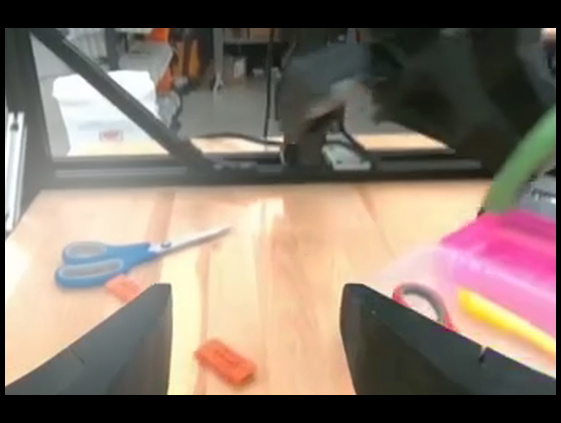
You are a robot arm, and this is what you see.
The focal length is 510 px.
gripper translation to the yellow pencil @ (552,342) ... 9.7 in to the right / 6.5 in down / 8.7 in forward
